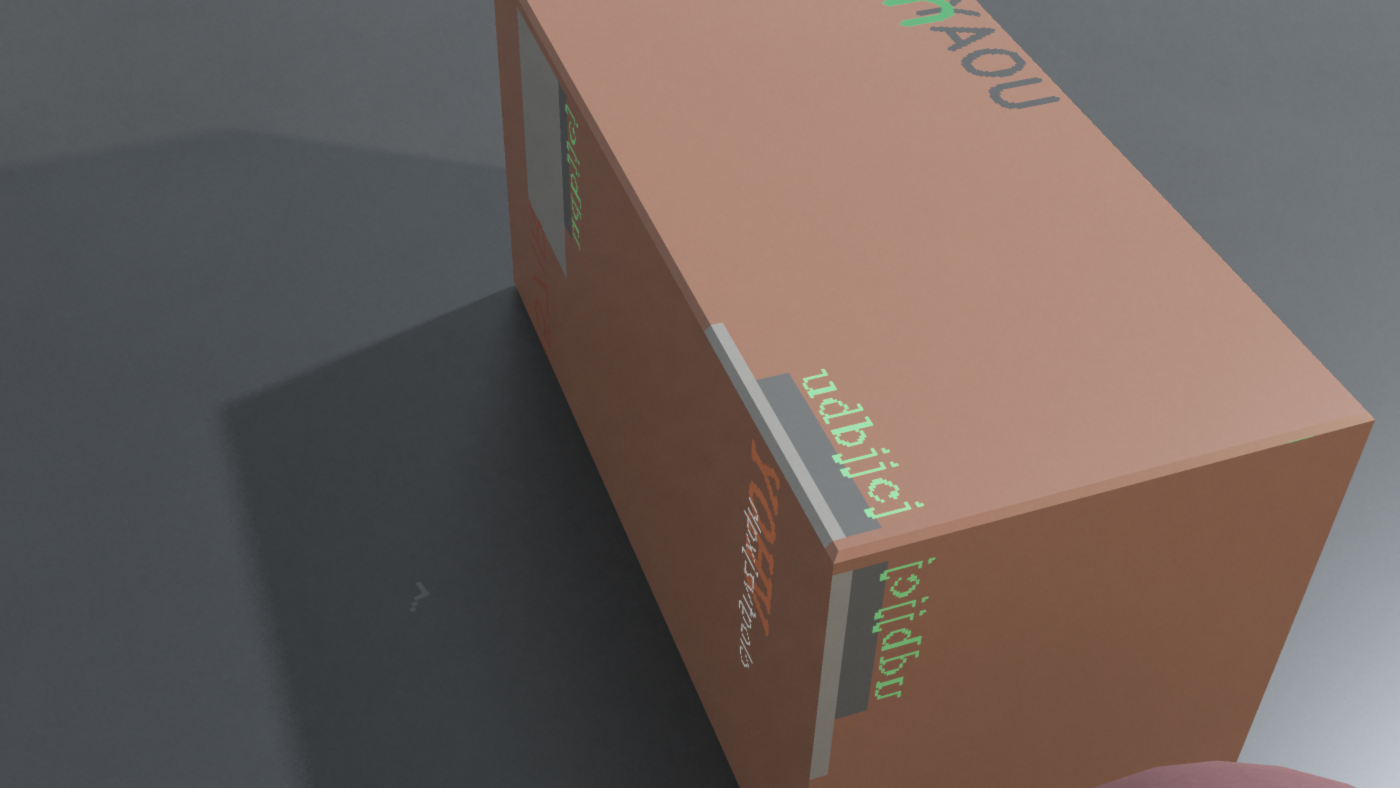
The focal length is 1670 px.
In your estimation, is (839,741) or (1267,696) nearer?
(839,741)

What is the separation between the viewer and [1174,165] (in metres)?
0.33

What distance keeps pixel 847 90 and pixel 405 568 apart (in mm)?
95

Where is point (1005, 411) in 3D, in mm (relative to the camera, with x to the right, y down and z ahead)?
(33, 2, 178)

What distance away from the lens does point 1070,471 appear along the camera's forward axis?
0.17m

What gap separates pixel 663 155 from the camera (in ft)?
0.70

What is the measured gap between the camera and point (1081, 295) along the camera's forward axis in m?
0.19

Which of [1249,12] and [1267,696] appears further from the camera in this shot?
[1249,12]

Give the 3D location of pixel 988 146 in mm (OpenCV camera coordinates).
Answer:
(37, -32, 215)

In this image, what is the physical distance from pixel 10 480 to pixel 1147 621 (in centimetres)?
17.3

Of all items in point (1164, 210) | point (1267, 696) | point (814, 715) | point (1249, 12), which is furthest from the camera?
point (1249, 12)

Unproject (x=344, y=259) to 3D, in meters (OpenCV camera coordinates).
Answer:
(-0.064, -0.024, 0.301)

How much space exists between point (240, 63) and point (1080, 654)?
0.23m

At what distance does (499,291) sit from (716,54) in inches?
3.17

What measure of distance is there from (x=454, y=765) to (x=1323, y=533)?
11.4 centimetres

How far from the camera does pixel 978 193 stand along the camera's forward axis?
0.681 ft

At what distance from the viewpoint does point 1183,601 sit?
7.50 inches

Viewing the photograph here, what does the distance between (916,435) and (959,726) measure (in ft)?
0.12

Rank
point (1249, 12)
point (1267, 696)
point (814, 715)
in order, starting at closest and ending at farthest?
point (814, 715)
point (1267, 696)
point (1249, 12)

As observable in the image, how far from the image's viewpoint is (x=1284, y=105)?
1.134 ft

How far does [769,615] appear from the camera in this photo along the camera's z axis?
18.8 cm

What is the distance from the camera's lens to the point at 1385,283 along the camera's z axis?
0.30 metres
